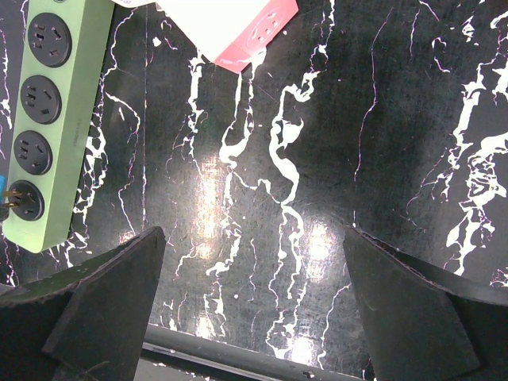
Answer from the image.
### Out of reach or not: with a 0.06 metres straight-line reach from the fingertips, is the pink block at pixel (x=278, y=13) out of reach? Write 1 for yes and 0 for no.
1

### Assuming the gripper stays put, which way should the green power strip at pixel (x=87, y=17) be moved to align with it? Answer left or right.
Right

### Would the fingers be to the left of the pink adapter at pixel (x=230, y=31) in this picture? Write 1 for yes and 0 for no.
0

